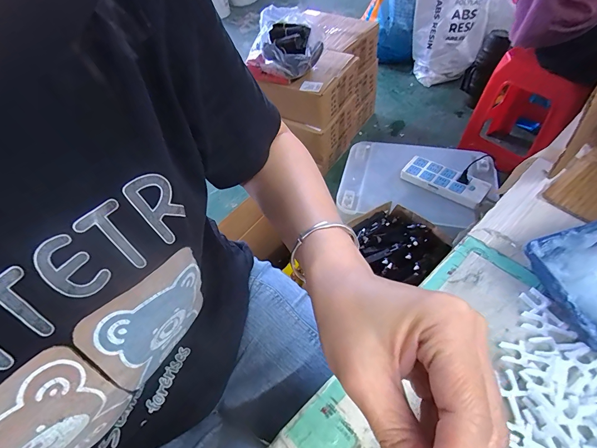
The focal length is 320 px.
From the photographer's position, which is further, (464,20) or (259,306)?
(464,20)

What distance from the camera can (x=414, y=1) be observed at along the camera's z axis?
1602mm

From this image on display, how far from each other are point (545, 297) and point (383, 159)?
77.2cm

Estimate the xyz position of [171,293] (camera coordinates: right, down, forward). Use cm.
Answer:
(-8.3, 4.5, 20.7)

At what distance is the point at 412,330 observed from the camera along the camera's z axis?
0.424ft

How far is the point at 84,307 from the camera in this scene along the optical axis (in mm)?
175

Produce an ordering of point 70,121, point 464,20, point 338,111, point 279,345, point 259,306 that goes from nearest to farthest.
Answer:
point 70,121 < point 279,345 < point 259,306 < point 338,111 < point 464,20

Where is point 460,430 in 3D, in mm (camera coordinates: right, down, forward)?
(53, 68, 105)

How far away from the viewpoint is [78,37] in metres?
0.152

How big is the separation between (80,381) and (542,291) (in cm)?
37.8

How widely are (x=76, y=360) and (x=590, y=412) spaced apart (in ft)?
1.141

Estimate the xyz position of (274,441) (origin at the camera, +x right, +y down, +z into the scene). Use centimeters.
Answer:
(-1.9, 17.5, 25.6)

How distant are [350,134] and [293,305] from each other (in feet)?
3.747

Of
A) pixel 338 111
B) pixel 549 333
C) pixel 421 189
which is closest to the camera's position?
pixel 549 333

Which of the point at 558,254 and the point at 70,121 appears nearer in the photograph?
the point at 70,121

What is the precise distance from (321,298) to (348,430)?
14.9 cm

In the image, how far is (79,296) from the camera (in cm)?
17.1

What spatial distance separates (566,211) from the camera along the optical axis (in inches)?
14.26

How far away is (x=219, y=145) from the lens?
0.239 m

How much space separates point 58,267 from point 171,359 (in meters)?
0.164

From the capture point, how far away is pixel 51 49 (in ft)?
0.493

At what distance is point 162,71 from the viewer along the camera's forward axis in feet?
0.598

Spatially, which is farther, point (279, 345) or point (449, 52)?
point (449, 52)
